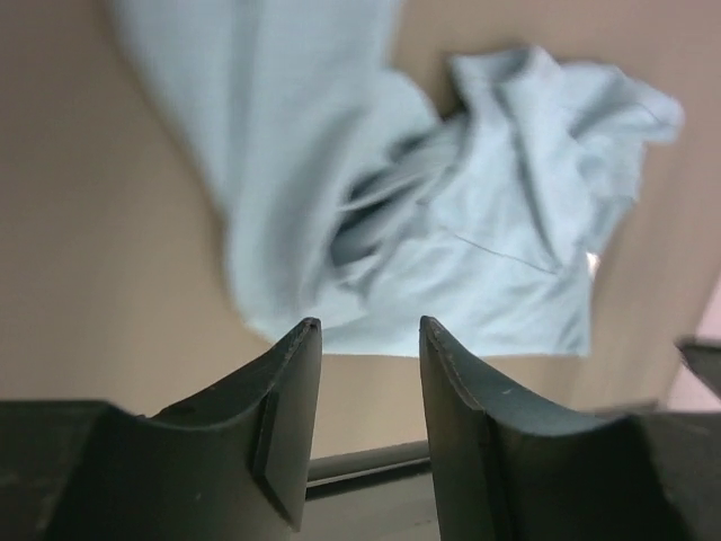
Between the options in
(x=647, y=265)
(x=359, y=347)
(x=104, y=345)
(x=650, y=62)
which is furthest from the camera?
(x=647, y=265)

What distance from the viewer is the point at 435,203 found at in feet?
1.00

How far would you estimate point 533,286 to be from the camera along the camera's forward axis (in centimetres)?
41.7

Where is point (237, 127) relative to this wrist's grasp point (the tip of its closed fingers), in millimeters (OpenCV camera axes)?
(-69, -95, 82)

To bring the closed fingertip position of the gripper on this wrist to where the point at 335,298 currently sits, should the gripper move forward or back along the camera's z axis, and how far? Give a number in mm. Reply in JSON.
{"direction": "forward", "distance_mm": 137}

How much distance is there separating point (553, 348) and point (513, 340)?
3.06 inches

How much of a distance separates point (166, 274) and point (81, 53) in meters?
0.11

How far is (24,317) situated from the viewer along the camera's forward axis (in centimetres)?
21.9

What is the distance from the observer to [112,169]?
218 millimetres

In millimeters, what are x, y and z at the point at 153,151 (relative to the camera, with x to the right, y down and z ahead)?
(-110, -62, 225)

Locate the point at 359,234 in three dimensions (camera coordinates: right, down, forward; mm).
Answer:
(-4, -23, 278)

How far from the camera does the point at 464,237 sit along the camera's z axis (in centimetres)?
33.9

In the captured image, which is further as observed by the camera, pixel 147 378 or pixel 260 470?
pixel 147 378

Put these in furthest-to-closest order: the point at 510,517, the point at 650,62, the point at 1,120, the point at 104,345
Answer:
1. the point at 650,62
2. the point at 104,345
3. the point at 1,120
4. the point at 510,517

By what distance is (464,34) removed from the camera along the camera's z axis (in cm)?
30.1

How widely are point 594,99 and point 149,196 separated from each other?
0.35m

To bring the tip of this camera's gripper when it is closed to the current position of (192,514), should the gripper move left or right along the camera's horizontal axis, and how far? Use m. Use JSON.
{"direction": "left", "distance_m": 0.022}

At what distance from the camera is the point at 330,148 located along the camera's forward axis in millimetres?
257

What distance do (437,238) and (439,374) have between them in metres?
0.23

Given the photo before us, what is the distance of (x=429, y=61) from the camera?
29.4 cm

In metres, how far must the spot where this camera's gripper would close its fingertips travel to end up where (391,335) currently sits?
0.20

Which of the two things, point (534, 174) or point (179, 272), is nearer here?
point (179, 272)

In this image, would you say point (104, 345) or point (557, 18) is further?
point (557, 18)

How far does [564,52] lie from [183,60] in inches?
11.79

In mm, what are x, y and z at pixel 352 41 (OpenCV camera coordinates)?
(-8, -133, 252)

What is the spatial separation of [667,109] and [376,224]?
30.0 centimetres

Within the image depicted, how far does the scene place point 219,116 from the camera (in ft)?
0.74
